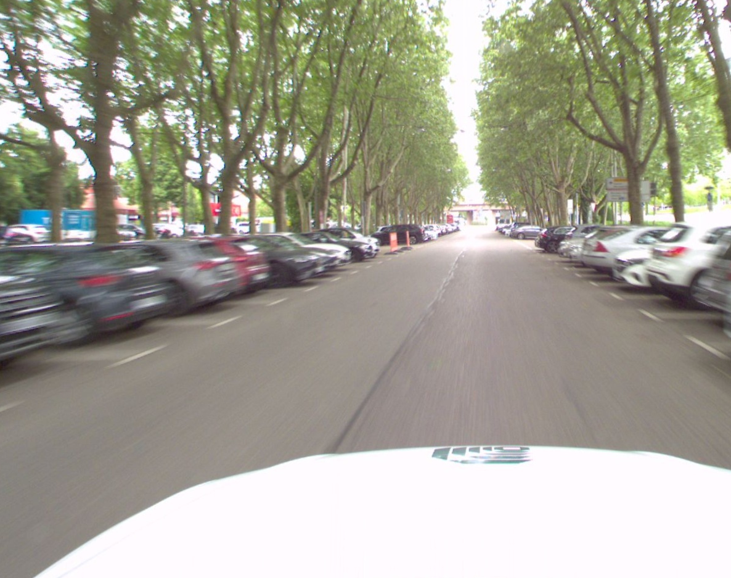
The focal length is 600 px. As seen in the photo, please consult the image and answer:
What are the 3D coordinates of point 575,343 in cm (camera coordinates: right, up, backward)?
(255, -67, -700)

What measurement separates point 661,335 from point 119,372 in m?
6.36

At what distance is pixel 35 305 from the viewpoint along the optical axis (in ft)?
24.1

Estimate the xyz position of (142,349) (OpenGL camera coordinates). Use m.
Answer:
(-2.77, -0.72, -8.51)

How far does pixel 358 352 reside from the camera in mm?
7199

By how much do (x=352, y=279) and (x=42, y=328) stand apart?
35.2 ft

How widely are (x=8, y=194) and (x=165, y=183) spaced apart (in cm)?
2328

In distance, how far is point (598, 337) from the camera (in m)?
7.42

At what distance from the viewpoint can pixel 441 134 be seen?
55.8 m

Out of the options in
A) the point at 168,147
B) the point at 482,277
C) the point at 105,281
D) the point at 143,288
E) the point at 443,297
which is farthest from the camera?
the point at 168,147

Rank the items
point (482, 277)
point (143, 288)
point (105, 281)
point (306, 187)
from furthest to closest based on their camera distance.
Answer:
point (306, 187), point (482, 277), point (143, 288), point (105, 281)

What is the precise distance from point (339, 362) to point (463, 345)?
1.57 m

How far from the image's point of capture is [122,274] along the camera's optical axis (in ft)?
30.4

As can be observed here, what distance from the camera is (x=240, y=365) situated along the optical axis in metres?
6.98

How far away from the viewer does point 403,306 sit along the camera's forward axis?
10940mm

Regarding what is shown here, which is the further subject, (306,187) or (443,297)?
(306,187)

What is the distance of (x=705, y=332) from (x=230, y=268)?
8.73 meters

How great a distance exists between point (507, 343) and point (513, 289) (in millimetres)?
6066

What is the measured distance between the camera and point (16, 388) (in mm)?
6682

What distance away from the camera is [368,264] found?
983 inches

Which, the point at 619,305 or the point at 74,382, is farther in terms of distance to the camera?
the point at 619,305

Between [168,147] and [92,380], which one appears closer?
[92,380]

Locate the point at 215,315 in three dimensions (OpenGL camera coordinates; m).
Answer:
(-2.50, -0.42, -11.24)
